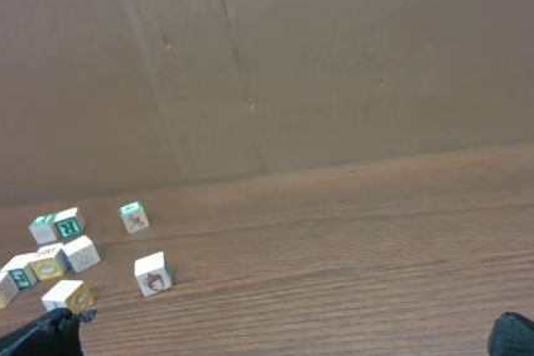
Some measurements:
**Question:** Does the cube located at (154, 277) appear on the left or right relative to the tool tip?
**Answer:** Left

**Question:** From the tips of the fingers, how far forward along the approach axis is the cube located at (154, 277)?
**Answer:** 0.269 metres

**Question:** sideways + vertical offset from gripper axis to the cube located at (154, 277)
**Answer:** 0.147 metres to the left, 0.191 metres down

